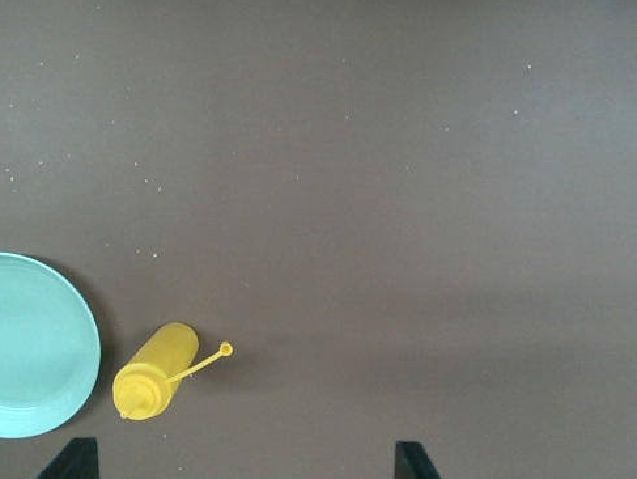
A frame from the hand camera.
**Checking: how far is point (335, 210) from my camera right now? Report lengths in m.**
0.532 m from the camera.

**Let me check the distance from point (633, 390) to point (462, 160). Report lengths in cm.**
My estimate is 32.7 cm.

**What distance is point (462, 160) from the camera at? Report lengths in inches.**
That's 21.2 in.

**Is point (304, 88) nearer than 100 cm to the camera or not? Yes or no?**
Yes.

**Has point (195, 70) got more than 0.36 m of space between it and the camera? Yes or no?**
Yes.

